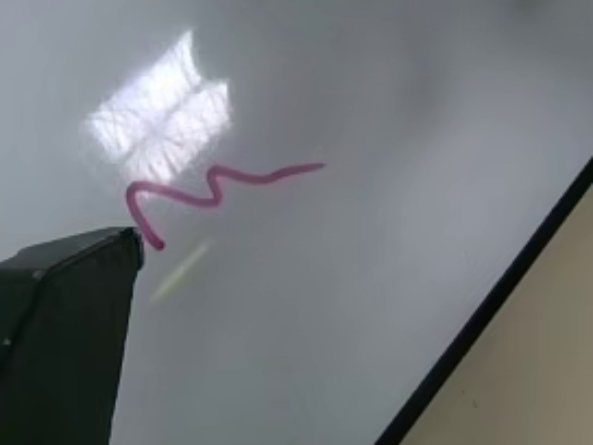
Would you say the red zigzag at (216, 193) lies more than 0.085 metres from where the camera is? Return a boolean. Answer: True
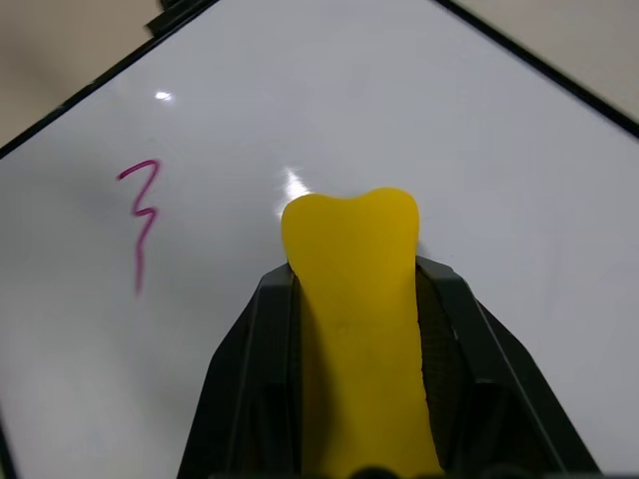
Would you say the eraser at (351, 330) lies more than 0.07 metres from where the camera is? Return a boolean. Answer: True
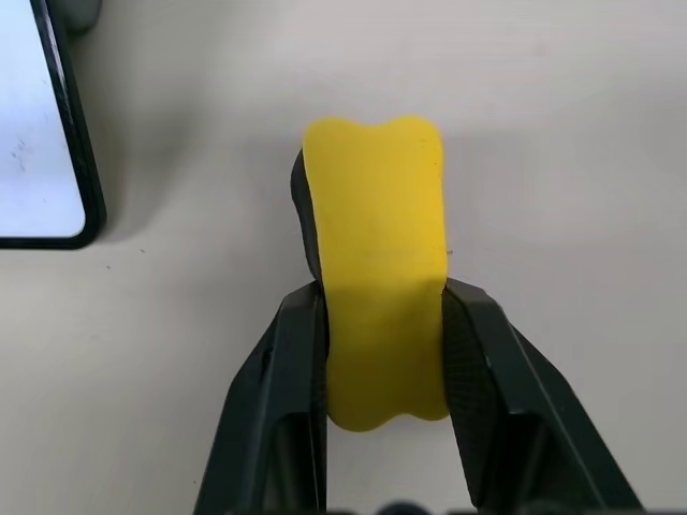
Would you say the eraser at (378, 267) lies more than 0.1 metres from where the camera is? Return a boolean. Answer: False
